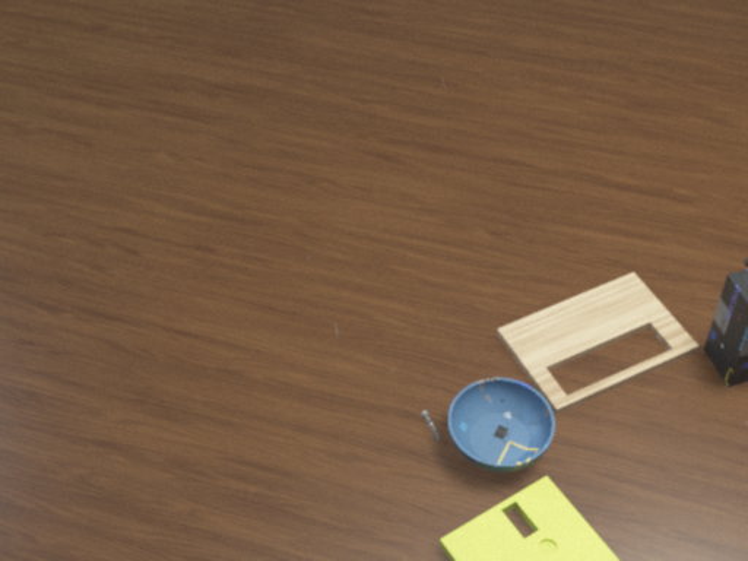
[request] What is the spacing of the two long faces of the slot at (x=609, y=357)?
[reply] 3.7 cm
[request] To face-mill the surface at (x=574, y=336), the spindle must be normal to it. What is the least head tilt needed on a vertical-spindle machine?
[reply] 0°
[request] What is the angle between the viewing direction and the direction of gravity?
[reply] 41°
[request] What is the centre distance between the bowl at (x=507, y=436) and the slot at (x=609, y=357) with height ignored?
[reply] 13.7 cm
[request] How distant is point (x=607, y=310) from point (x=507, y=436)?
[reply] 17.6 cm
